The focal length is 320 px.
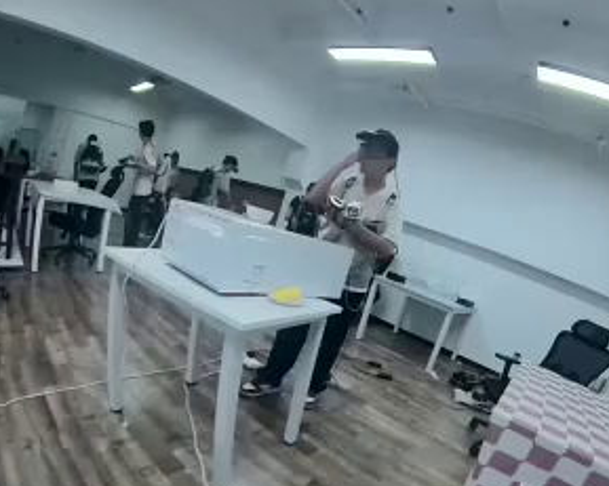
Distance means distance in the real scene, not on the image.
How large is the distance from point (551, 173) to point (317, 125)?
341.4 centimetres

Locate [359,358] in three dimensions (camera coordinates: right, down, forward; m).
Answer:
(0.457, 1.040, 2.780)

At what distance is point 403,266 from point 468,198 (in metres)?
1.18

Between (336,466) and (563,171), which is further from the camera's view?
(563,171)

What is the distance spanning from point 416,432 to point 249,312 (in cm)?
142.6

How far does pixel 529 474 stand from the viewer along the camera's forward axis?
0.54m

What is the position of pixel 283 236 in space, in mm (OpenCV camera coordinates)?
(-76, -23, 1250)

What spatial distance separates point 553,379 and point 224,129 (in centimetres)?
650.8

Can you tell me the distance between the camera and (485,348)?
314.3 centimetres

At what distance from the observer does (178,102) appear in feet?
23.69

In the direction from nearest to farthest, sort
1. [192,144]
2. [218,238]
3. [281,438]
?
[218,238] < [281,438] < [192,144]

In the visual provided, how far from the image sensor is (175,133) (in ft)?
24.13

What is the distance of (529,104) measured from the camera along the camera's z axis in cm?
303.8

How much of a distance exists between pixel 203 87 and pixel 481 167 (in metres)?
3.31

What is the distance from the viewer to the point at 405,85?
3.75 m

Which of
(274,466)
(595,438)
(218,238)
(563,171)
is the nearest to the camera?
(595,438)

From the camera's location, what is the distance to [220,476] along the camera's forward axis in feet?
3.43

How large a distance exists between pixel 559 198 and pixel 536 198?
267mm

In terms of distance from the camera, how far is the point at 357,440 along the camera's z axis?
60.37 inches

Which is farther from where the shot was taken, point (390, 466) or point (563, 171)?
point (563, 171)

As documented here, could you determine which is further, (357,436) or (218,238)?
(357,436)

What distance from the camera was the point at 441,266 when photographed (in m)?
3.69

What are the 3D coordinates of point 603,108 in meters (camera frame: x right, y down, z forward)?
(2.684, -1.619, 2.303)
